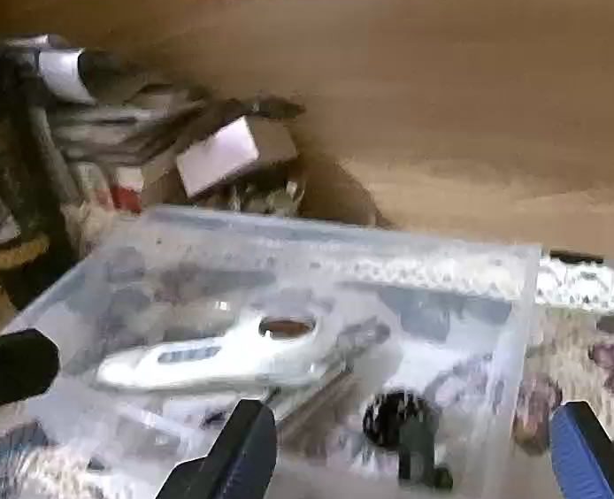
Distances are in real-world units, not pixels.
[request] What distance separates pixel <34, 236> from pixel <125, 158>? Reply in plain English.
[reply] Roughly 96 mm.
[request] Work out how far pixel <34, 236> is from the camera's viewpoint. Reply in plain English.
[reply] 397 mm or so.
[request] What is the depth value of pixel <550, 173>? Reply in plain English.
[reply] 386 mm from the camera.
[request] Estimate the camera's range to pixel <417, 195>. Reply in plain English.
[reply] Roughly 443 mm from the viewpoint.
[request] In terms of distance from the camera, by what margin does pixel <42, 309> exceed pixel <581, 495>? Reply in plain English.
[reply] Looks like 200 mm.
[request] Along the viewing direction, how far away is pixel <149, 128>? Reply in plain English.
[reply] 398 mm or so.
